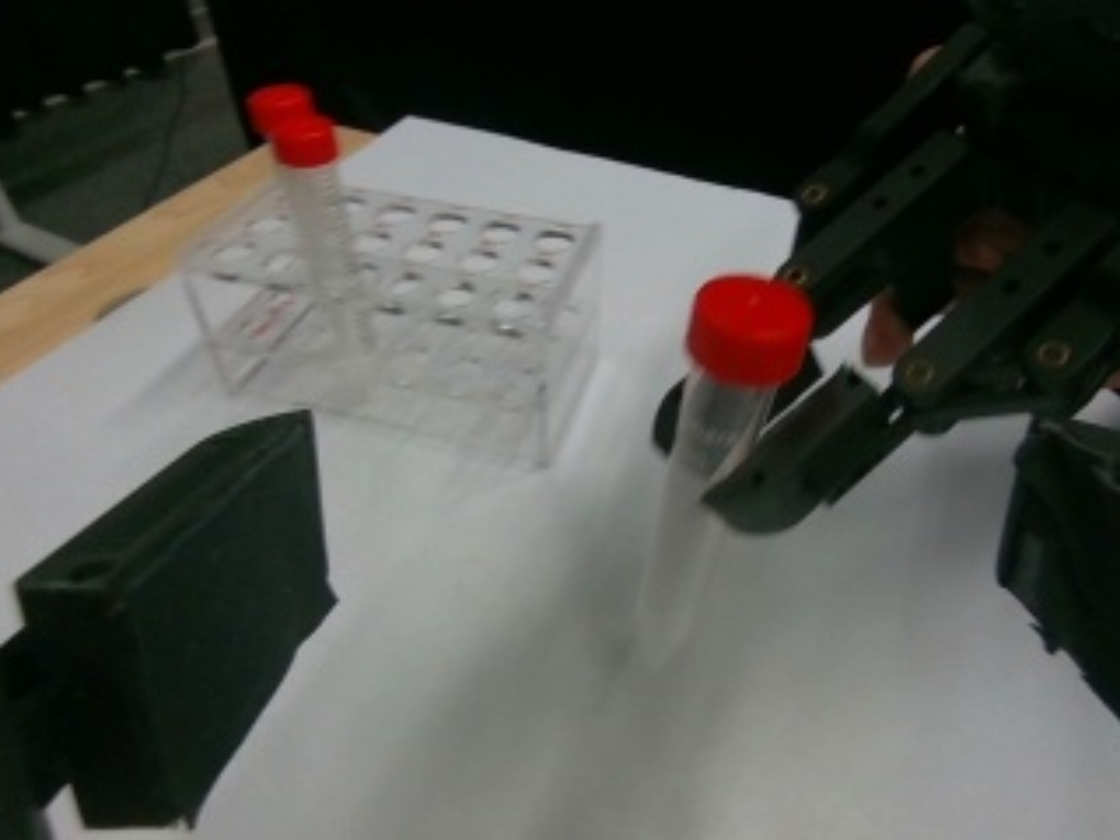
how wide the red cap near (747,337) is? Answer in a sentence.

A grasp on the red cap near (747,337) requires a jaw opening of about 2 centimeters.

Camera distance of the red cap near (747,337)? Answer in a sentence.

The red cap near (747,337) is at a depth of 13 centimeters.

